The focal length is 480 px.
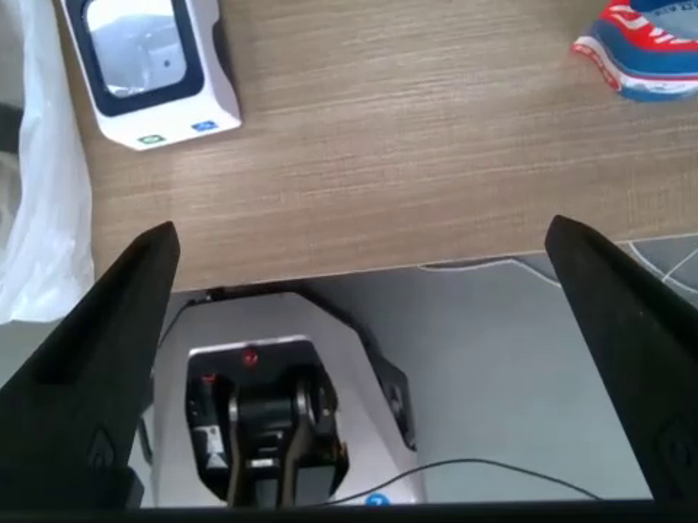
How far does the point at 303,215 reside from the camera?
1.233 feet

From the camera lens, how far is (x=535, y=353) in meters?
1.160

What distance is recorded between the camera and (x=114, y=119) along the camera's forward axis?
325 millimetres

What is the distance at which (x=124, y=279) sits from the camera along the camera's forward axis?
9.7 centimetres

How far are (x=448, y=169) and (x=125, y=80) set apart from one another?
0.240 meters

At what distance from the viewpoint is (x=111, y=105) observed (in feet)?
1.059

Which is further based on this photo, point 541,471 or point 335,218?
point 541,471

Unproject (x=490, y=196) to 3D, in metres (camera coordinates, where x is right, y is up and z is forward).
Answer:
(0.106, 0.049, 0.365)

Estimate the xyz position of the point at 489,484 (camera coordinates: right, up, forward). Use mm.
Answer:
(340, -545, 1181)

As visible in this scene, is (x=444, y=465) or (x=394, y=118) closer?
(x=394, y=118)

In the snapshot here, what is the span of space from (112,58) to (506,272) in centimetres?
100.2

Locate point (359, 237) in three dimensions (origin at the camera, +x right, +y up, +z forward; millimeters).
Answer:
(8, 19, 374)

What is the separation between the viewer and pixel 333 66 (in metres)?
0.367

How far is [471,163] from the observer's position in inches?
14.31

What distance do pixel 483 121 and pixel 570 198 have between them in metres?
0.086

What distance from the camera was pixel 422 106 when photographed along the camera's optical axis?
364mm

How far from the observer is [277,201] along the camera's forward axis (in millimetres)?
376

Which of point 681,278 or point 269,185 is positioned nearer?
point 269,185

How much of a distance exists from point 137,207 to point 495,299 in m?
0.942

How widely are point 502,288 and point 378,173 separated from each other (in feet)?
2.840

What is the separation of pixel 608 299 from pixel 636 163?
0.310m
